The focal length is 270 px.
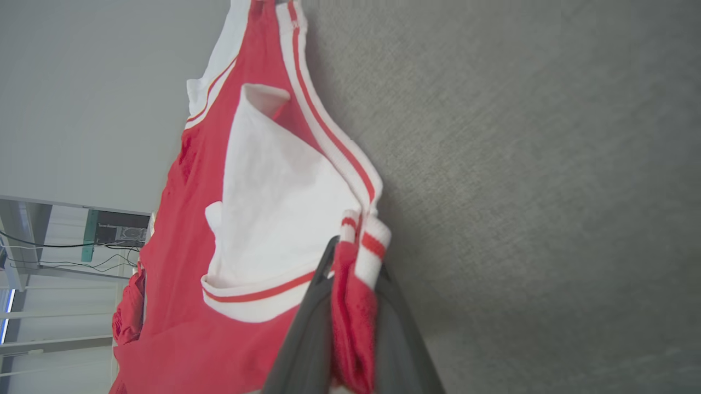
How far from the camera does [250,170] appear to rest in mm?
138

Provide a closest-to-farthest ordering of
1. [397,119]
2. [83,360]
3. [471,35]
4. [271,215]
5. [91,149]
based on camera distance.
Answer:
[471,35] → [397,119] → [271,215] → [91,149] → [83,360]

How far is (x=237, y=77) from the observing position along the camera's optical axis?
185mm

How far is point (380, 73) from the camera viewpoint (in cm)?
12.0

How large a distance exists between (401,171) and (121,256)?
189.2 cm

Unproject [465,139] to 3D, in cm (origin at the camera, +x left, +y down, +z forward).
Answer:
(-3.9, -1.9, 9.0)

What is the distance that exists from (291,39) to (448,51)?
9.4 cm

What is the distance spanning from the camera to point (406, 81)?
0.11 meters

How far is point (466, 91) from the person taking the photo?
0.298 feet

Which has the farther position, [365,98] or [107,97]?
[107,97]

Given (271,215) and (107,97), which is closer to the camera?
(271,215)

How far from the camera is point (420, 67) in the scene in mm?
105

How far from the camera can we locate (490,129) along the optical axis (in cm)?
8.4

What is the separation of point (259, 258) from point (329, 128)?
0.08 m

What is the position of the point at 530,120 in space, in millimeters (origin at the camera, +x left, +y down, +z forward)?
(-51, -21, 76)

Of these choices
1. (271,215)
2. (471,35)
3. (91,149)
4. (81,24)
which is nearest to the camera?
(471,35)

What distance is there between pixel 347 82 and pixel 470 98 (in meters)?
0.07

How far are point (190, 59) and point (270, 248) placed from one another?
2.280 ft

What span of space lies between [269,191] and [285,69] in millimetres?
68

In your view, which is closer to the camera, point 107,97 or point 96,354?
point 107,97

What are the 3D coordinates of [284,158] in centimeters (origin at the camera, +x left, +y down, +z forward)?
(3.1, -1.7, 13.0)

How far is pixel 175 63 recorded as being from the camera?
64.0 cm

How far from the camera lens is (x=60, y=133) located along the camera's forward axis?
68.8 cm
